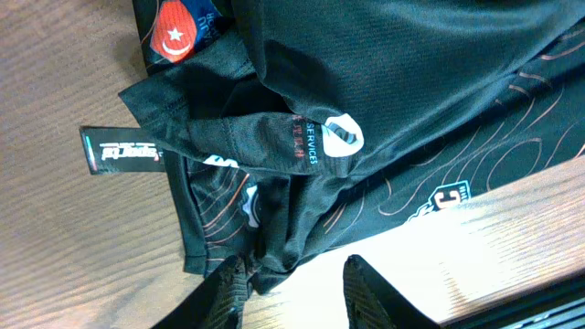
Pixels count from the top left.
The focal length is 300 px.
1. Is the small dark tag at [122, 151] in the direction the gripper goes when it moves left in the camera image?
Yes.
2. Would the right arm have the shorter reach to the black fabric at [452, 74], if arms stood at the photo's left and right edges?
Yes.
